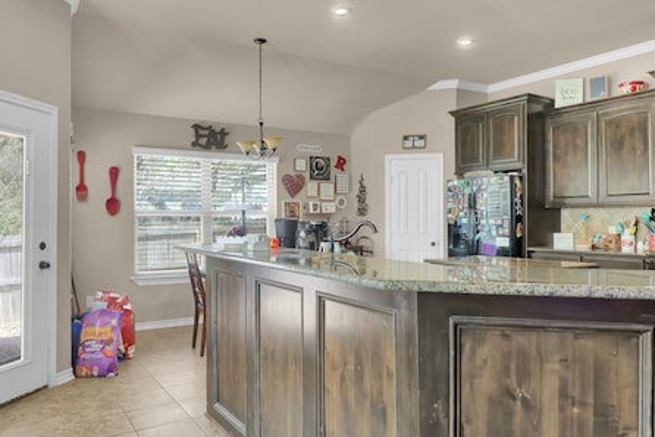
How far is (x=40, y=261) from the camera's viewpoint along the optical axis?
338 cm

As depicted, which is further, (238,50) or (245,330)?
(238,50)

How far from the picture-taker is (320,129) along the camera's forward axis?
6.39 metres

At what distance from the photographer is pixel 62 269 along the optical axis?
357cm

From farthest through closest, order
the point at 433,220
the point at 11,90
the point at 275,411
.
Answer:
the point at 433,220, the point at 11,90, the point at 275,411

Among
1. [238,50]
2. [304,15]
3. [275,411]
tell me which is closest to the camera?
[275,411]

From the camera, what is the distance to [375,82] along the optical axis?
18.4ft

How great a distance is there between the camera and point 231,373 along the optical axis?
2728 millimetres

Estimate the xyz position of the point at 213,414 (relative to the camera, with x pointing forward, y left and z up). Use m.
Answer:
(2.94, 0.69, -1.19)

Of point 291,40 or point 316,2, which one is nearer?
point 316,2

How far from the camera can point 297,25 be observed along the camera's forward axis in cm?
394

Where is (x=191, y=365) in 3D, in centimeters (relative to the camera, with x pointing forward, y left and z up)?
(405, 114, -123)

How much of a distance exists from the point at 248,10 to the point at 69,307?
8.58 ft

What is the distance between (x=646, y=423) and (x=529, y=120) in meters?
3.97

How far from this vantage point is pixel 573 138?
15.3 feet

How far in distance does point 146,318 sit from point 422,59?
4.03m

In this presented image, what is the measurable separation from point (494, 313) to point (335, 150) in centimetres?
528

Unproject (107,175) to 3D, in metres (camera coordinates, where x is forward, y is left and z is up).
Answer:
(5.09, 2.31, 0.46)

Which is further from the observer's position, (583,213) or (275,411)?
(583,213)

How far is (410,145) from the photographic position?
5.95 m

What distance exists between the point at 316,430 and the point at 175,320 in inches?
157

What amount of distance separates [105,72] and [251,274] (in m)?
3.17

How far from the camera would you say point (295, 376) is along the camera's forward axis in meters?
2.11
